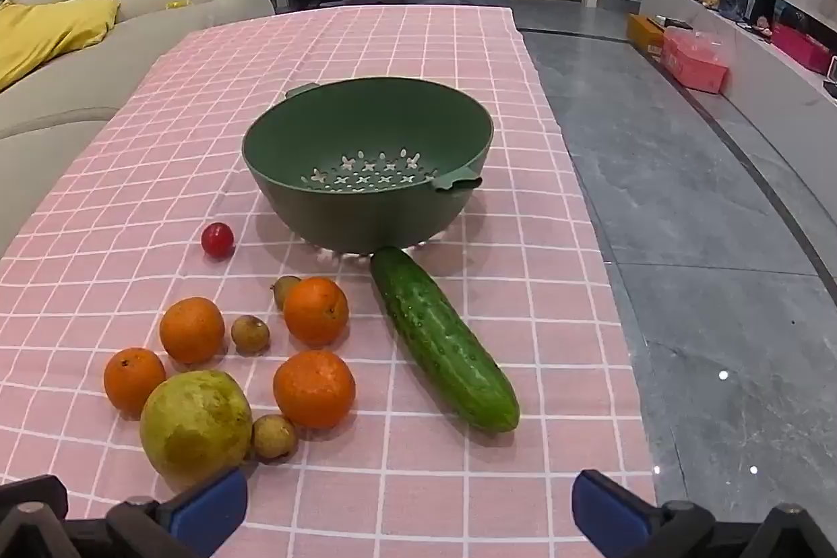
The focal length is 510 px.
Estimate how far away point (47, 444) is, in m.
0.286
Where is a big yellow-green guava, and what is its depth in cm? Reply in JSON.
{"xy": [195, 427], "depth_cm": 23.4}
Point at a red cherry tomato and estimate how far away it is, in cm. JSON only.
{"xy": [218, 239], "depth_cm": 37.9}
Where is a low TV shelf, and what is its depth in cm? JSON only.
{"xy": [802, 92], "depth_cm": 109.3}
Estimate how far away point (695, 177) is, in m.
1.162
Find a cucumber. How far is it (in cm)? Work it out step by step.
Pixel: (443, 337)
Edge pixels: (415, 362), (466, 324)
Size in pixels = sqrt((466 - 415)^2 + (362 - 324)^2) = 64 px
Physical size: about 3.7 cm
Distance from the camera = focal length * physical size / size in pixels = 510 * 3.7 / 64 = 29.5 cm
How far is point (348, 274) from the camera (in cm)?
37.2
